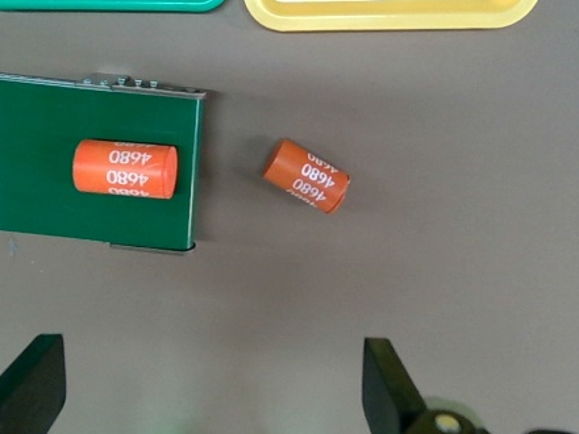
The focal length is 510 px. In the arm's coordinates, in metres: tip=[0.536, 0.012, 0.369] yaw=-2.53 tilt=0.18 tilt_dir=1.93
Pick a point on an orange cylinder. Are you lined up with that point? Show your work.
Orange cylinder: at (119, 168)
Spot straight below the gripper: (254, 116)
Gap right in the picture ≈ -0.115 m
Gap up in the picture ≈ -0.027 m
Picture right, in the arm's axes = (cos(yaw), sin(yaw)) = (cos(-2.53), sin(-2.53)) = (-0.819, -0.574)
Picture up, in the arm's axes = (-sin(yaw), cos(yaw)) = (0.574, -0.819)
Move = gap right × picture right + gap up × picture up = -0.115 × (-0.819, -0.574) + (-0.027) × (0.574, -0.819) = (0.079, 0.088) m
Goal = tip + move = (0.536, 0.012) + (0.079, 0.088) = (0.615, 0.100) m
Length of the move = √(0.079² + 0.088²) = 0.118 m
Lined up (within 0.02 m)? 0.118 ≥ 0.02, so no
